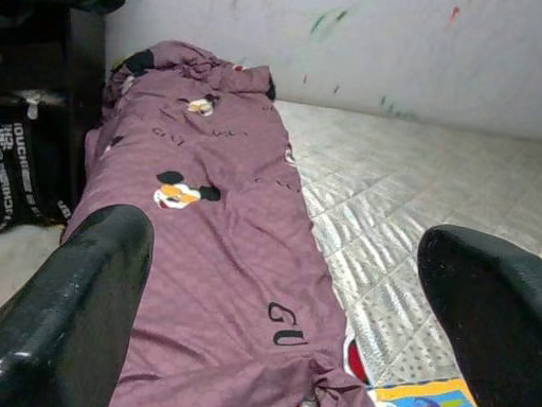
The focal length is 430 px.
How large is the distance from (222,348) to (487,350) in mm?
457

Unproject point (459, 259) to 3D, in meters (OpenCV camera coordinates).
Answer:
(0.038, 0.011, 0.087)

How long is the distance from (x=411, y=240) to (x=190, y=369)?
0.543 metres

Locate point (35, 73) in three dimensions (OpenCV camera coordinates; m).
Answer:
(-0.561, -0.309, 1.010)

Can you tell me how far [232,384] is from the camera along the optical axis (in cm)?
41.4

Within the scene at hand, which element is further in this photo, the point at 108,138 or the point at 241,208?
the point at 108,138

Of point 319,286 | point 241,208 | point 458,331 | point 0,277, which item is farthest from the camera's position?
point 0,277

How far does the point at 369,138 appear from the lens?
52.27 inches

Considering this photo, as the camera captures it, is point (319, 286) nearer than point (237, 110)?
Yes

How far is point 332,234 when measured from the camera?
814 mm

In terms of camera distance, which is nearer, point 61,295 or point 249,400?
point 61,295

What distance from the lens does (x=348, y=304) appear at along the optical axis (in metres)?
0.658

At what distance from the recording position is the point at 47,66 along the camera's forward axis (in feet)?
3.303

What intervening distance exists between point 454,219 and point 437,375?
47.9cm

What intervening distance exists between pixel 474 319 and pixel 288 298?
534 millimetres

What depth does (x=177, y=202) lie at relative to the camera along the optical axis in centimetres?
77.7

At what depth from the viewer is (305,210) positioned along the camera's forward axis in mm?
830

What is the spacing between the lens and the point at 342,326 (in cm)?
56.2

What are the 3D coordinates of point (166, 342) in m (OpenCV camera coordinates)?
(-0.122, 0.162, 0.495)

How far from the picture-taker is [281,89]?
147.4cm

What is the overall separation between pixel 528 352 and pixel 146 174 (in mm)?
826

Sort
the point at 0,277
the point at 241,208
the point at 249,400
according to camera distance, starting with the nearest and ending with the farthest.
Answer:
the point at 249,400, the point at 241,208, the point at 0,277

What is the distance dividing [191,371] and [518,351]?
1.387ft
